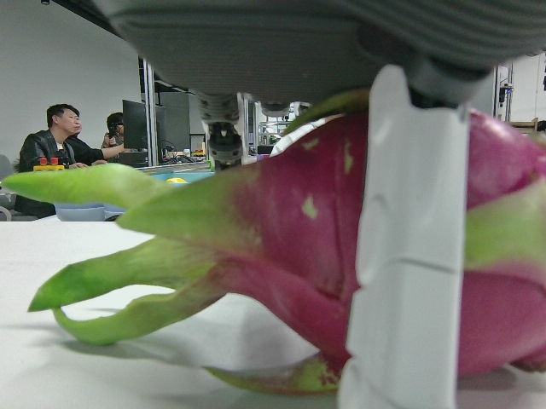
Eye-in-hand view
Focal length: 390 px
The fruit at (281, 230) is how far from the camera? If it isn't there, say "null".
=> About 0.107 m.
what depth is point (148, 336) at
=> About 0.183 m.
